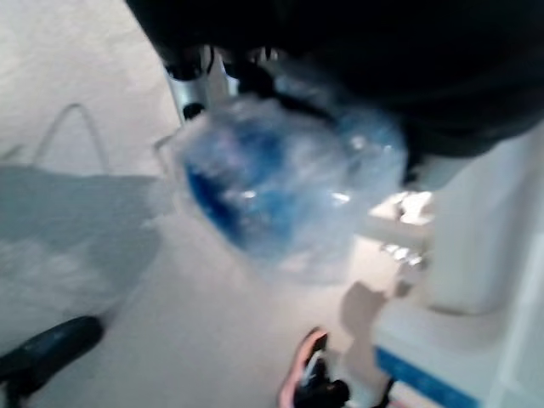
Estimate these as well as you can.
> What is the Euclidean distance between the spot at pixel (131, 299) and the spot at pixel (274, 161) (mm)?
It comes to 542 millimeters.
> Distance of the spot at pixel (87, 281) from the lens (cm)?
It's 46.0 centimeters away.
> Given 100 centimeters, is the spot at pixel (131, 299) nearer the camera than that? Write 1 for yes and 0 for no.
1
